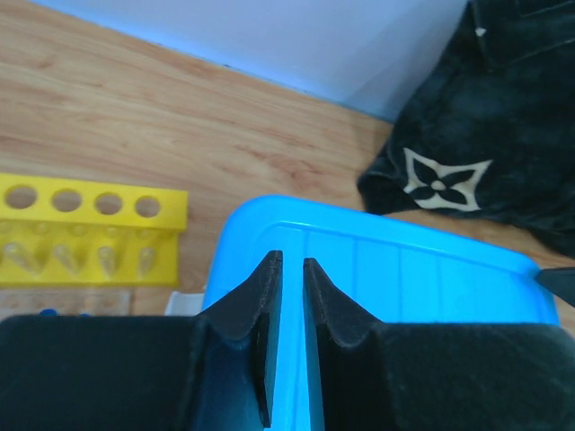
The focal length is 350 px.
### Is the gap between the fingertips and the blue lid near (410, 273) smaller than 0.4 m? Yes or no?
Yes.

